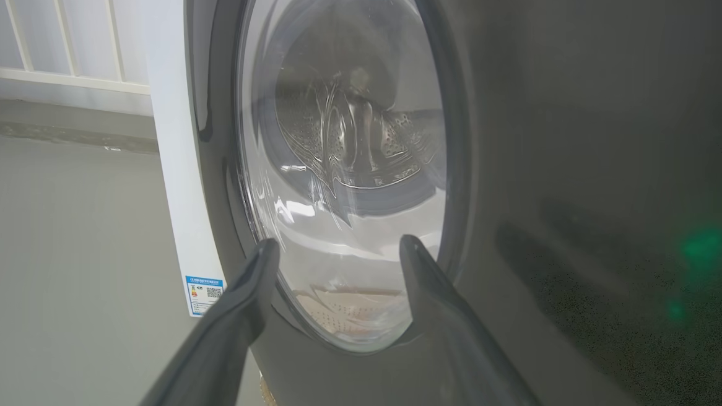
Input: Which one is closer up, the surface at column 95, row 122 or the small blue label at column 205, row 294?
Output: The small blue label at column 205, row 294
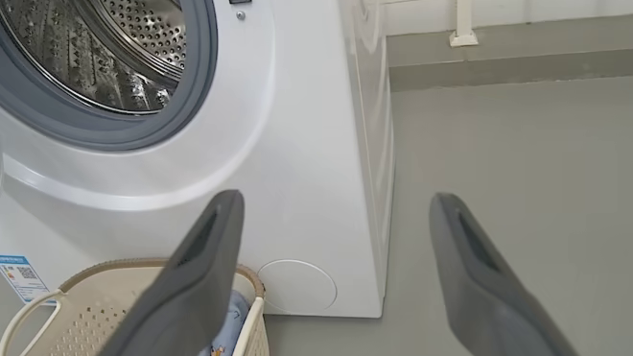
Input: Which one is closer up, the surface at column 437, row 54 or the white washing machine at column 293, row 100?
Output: The white washing machine at column 293, row 100
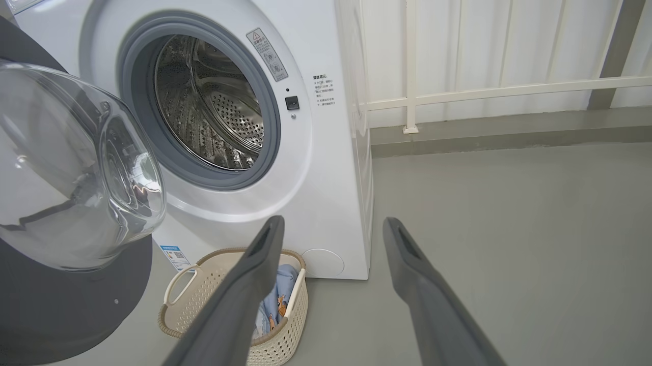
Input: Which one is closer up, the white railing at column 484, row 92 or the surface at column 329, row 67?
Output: The surface at column 329, row 67
